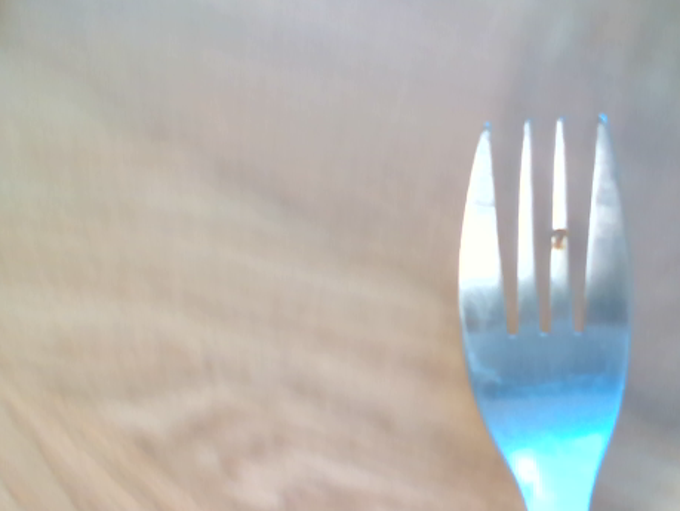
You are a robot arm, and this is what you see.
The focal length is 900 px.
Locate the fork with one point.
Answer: column 545, row 350
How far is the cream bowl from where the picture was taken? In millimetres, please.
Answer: No cream bowl in view.
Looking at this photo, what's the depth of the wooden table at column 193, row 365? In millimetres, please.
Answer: 176 mm.
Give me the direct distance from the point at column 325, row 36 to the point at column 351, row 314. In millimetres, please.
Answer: 54 mm.
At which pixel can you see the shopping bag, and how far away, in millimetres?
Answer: No shopping bag visible.
